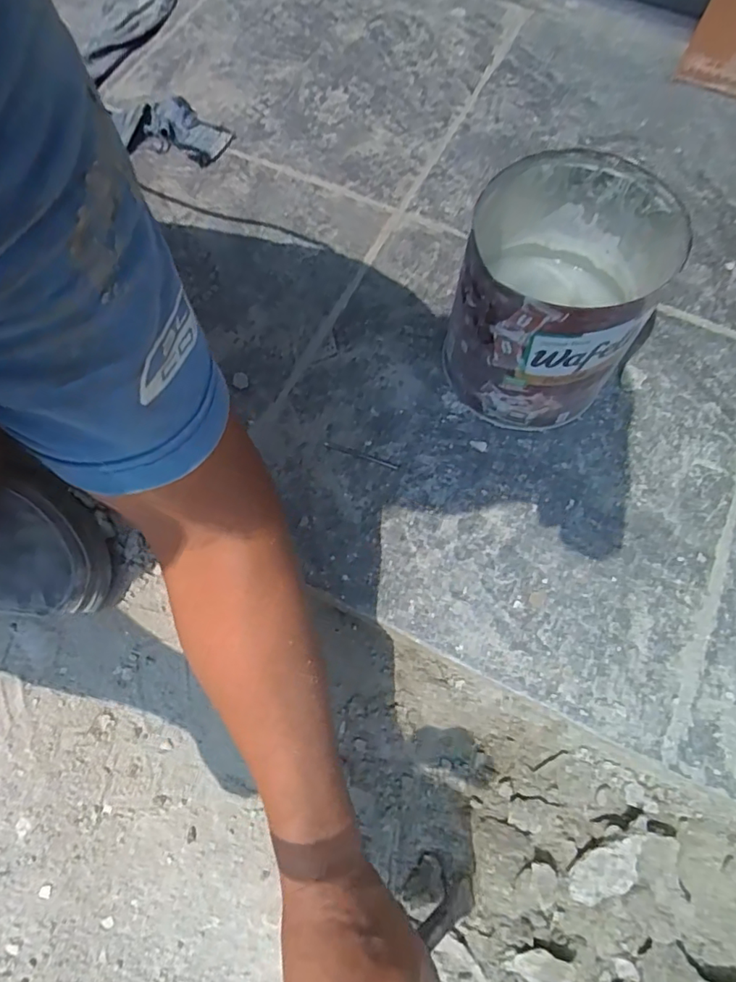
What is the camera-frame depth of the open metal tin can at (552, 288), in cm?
44.3
